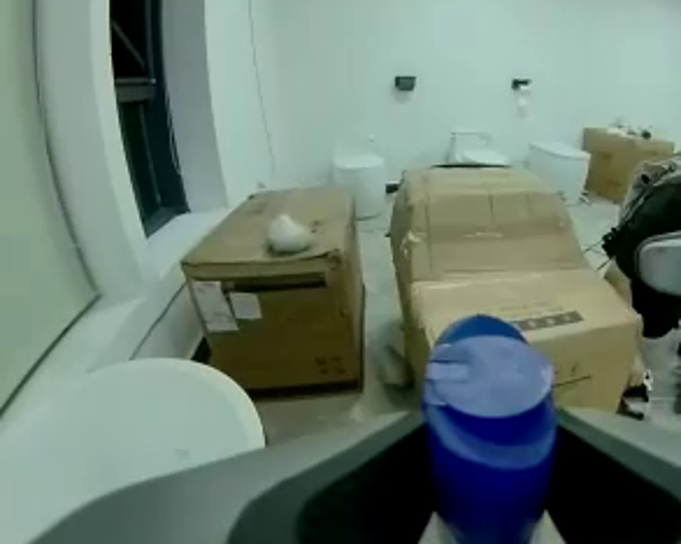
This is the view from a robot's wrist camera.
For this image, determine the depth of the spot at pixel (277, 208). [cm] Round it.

about 135 centimetres

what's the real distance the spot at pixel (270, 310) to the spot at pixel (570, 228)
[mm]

about 919 millimetres

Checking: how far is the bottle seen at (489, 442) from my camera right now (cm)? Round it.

about 8 centimetres

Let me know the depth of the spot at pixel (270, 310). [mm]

about 1033 millimetres

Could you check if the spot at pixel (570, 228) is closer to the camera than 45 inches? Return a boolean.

true

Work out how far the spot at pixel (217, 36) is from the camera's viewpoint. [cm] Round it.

about 156 centimetres

